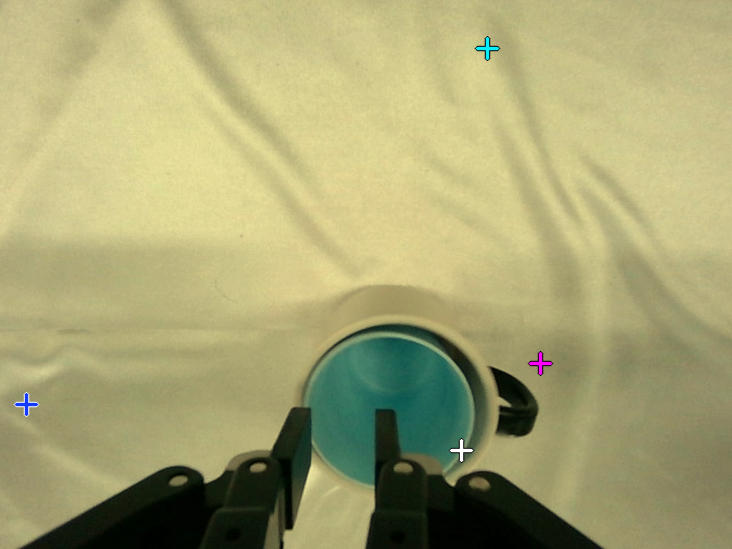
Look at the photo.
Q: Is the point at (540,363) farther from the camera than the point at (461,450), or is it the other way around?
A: the point at (540,363)
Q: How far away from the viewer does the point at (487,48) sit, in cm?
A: 26.2 centimeters
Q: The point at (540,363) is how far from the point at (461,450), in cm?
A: 11.9 centimeters
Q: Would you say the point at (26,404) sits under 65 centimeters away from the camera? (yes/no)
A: yes
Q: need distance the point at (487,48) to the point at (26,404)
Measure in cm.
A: 36.9 centimeters
